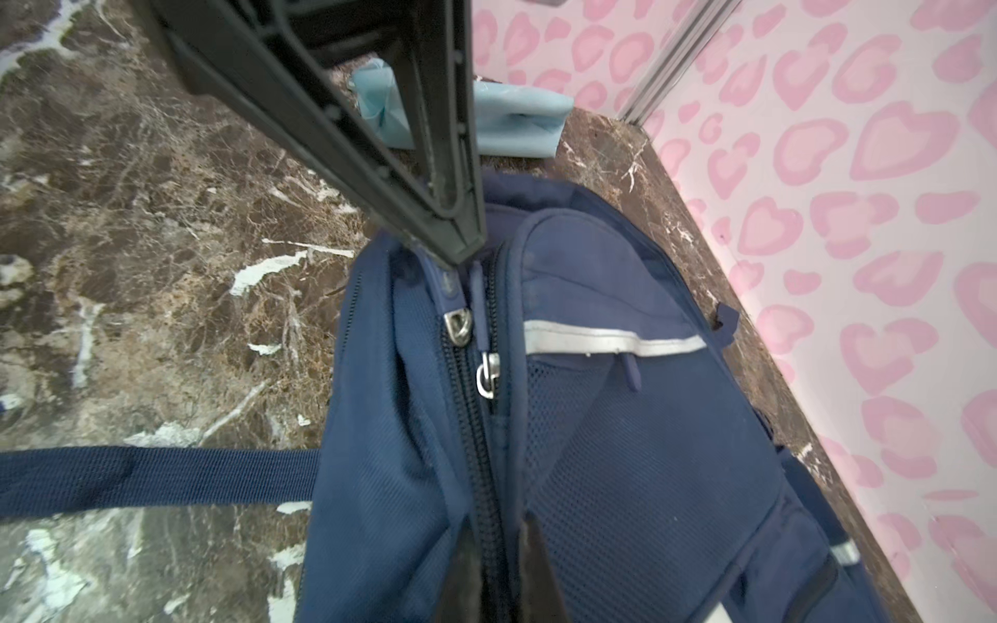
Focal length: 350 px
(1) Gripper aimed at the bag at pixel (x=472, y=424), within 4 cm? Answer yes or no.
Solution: Yes
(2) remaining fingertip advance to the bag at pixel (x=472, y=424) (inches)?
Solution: 0.4 in
